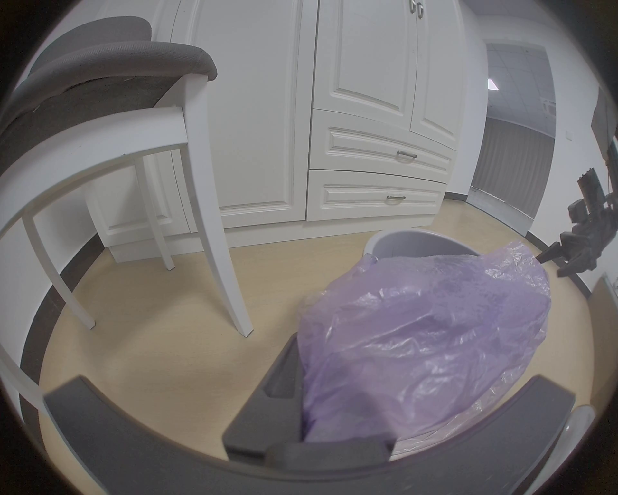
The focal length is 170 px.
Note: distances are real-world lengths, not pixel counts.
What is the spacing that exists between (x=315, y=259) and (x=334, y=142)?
14.98 inches

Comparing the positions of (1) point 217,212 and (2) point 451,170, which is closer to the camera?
(1) point 217,212

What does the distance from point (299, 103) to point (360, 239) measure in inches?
20.96

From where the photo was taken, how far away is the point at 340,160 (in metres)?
0.50

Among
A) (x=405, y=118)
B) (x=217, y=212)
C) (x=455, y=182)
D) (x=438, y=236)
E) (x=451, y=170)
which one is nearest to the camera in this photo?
(x=217, y=212)

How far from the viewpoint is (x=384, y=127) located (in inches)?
18.35

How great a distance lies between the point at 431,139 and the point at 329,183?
20.56 inches

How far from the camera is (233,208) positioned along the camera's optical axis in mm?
491

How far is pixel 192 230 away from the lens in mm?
481

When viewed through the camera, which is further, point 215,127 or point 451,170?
point 451,170

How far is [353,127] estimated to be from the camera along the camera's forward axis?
0.45m

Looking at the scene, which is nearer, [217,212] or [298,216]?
[217,212]

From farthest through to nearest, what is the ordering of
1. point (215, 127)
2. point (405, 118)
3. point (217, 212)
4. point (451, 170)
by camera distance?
point (451, 170) > point (405, 118) > point (215, 127) > point (217, 212)

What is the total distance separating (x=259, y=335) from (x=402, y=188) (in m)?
0.74

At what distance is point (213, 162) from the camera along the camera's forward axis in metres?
0.40

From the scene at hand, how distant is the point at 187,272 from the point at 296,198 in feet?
1.40

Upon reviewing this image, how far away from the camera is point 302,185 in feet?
1.70

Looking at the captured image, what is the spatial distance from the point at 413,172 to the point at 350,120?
0.37 metres

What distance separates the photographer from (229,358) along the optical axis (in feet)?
0.88

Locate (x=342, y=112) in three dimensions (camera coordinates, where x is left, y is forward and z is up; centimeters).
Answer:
(-10.6, 41.5, 40.9)

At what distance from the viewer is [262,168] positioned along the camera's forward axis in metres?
0.45

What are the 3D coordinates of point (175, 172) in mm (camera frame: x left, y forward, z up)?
(377, 372, 214)

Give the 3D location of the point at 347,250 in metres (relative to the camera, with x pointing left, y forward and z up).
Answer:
(-0.143, 0.604, -0.008)
